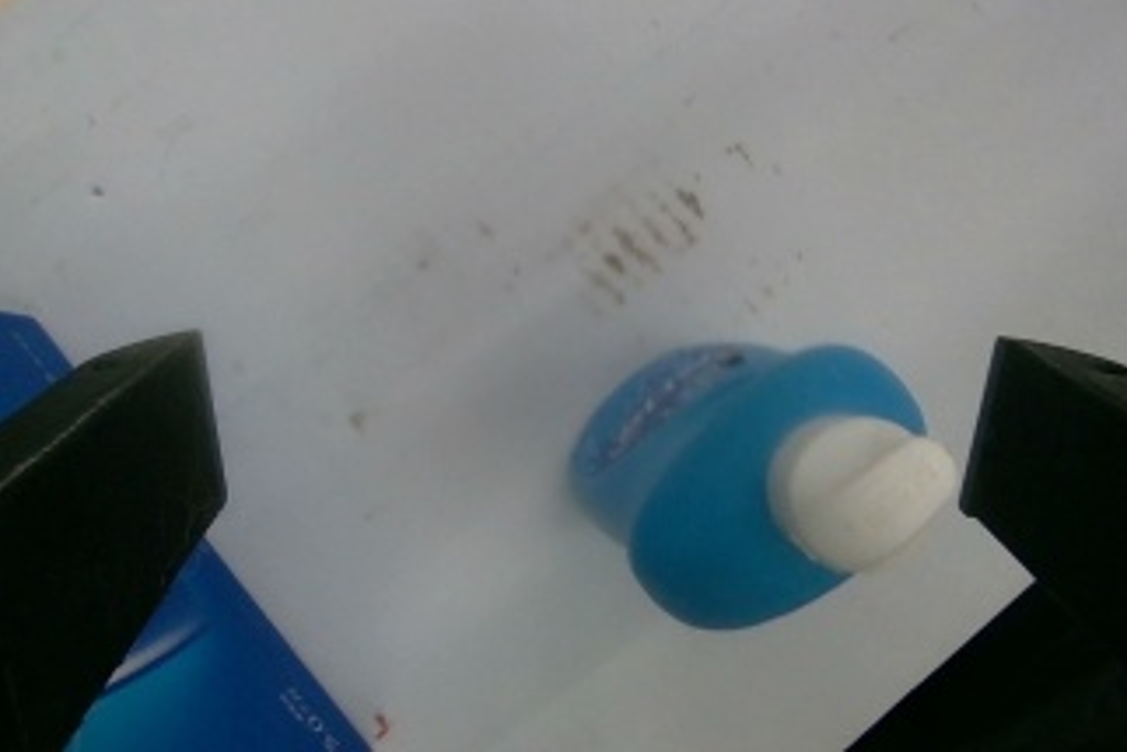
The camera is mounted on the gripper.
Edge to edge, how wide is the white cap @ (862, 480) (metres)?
0.032 m

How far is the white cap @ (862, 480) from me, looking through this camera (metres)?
0.152 m

